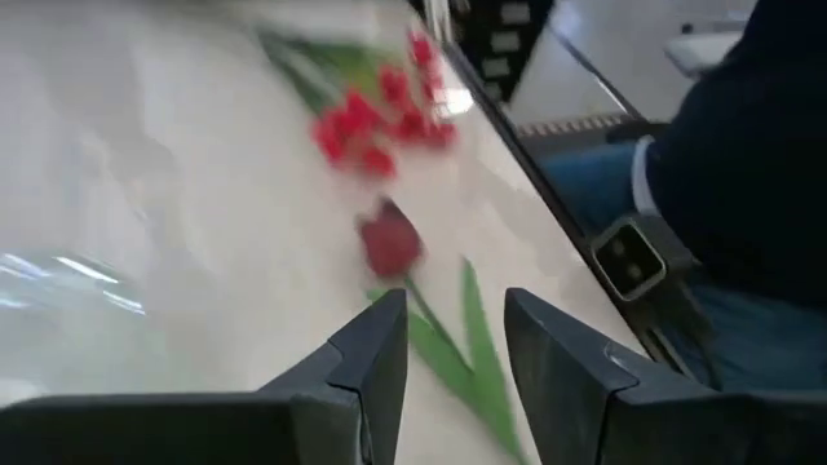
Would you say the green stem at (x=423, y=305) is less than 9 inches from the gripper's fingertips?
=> yes
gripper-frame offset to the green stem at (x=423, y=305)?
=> left by 0.3 inches, then down by 3.1 inches, then forward by 5.5 inches
